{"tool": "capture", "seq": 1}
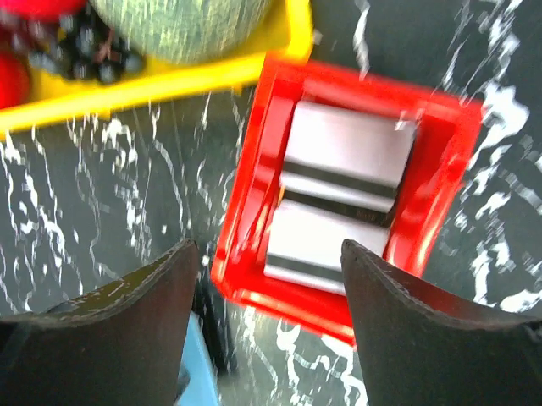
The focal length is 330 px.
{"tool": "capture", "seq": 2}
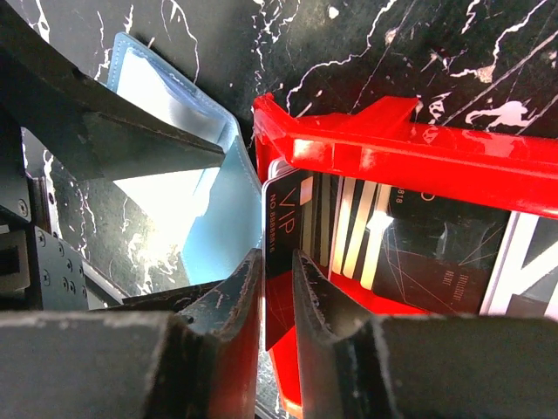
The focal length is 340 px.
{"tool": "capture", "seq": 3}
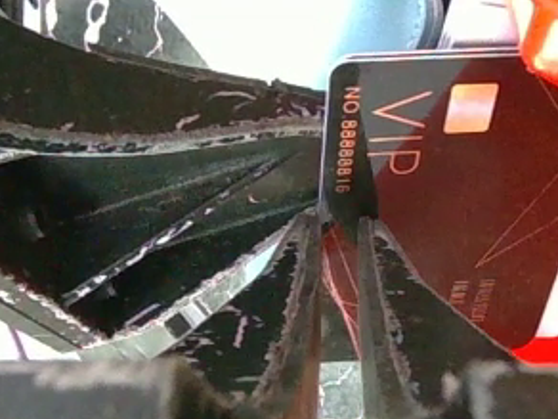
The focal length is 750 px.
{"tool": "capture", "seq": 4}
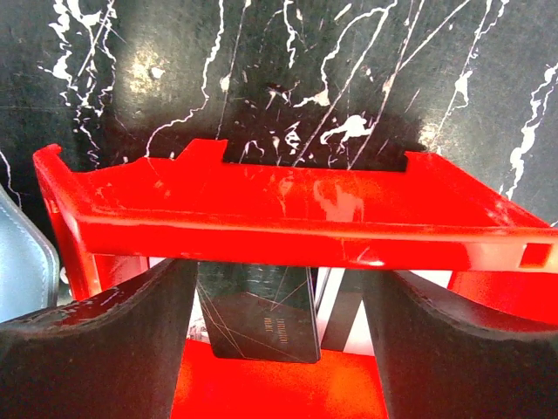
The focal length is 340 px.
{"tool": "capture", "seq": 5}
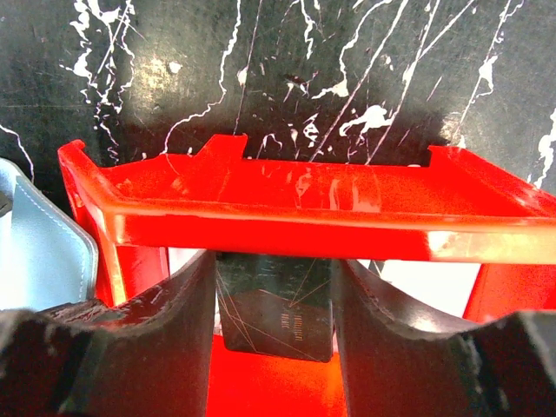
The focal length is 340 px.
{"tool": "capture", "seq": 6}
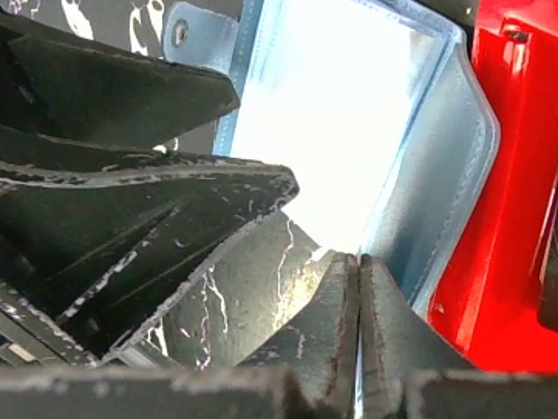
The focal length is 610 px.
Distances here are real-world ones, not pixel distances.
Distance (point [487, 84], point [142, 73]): 124 mm
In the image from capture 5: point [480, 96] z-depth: 137 mm
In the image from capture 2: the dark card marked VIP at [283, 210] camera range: 128 mm
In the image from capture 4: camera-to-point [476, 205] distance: 105 mm
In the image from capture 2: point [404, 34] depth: 136 mm
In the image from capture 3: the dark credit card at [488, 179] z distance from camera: 142 mm
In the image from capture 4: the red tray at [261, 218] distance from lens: 80 mm
